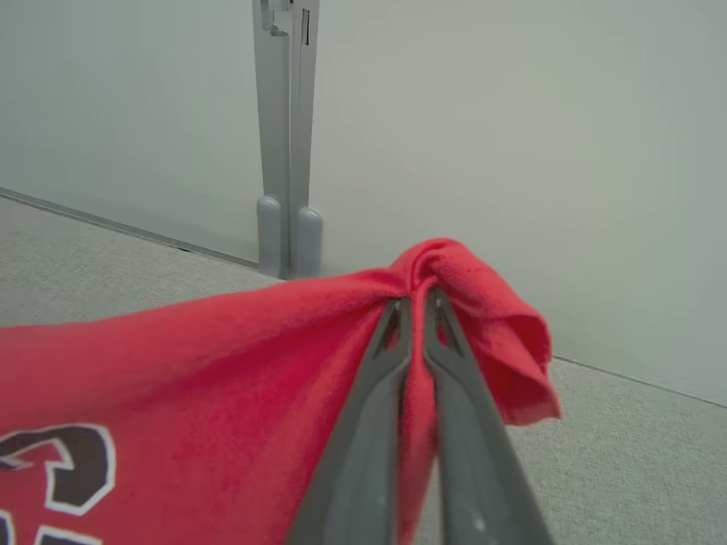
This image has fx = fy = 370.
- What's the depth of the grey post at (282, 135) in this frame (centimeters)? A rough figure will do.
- 52 cm
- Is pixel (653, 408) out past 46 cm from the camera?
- no
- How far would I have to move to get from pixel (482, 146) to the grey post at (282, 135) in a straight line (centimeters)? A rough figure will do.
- 27 cm
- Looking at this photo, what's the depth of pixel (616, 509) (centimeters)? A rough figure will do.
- 22 cm
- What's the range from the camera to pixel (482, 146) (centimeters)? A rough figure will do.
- 45 cm
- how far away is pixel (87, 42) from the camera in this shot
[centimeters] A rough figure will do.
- 50 cm
